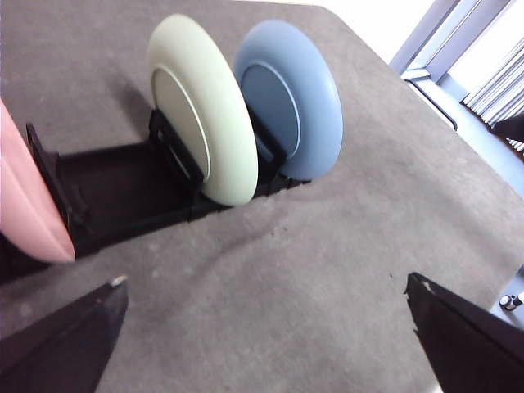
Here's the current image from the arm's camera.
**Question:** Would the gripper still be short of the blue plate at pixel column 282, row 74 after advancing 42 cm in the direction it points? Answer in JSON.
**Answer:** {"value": false}

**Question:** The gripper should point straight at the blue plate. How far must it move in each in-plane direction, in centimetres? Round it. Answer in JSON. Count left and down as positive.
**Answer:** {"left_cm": -1, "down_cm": -6}

